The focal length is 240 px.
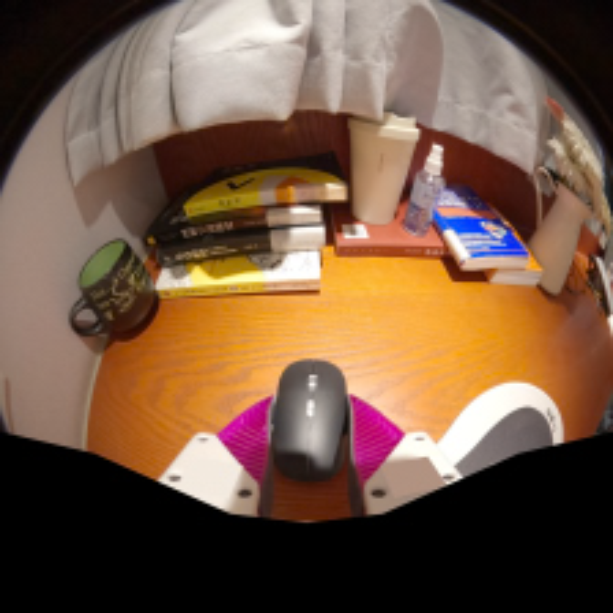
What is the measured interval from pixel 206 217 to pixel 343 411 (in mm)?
263

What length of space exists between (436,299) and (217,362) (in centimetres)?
26.2

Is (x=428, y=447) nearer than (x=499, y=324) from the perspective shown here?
Yes

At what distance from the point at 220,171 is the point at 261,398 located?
353mm

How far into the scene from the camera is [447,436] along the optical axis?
0.166 meters

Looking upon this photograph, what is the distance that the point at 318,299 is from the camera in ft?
0.893

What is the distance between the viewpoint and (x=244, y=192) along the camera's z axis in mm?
260

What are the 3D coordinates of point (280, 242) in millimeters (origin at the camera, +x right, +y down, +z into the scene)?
(-30, -73, 267)

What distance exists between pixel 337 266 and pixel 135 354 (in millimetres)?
280

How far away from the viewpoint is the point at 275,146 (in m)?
0.331

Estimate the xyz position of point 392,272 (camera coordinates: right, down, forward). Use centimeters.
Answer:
(11.1, -4.4, 29.6)

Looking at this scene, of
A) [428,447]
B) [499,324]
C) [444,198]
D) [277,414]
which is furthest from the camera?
[444,198]

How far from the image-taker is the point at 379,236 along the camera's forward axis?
30.6 cm

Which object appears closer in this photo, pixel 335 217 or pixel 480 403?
pixel 480 403

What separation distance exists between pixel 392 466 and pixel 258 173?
0.354 meters

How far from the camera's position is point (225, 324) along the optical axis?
25.5cm

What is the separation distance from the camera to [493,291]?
27.3 centimetres

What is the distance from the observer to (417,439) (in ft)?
0.299

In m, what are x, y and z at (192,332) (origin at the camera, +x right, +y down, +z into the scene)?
(-0.129, 0.030, 0.249)

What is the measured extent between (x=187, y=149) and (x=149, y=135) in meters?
0.251

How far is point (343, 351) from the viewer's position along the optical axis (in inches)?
9.08

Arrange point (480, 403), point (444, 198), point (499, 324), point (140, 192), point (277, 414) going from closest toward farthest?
point (277, 414)
point (480, 403)
point (499, 324)
point (140, 192)
point (444, 198)

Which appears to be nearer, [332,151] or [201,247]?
[201,247]
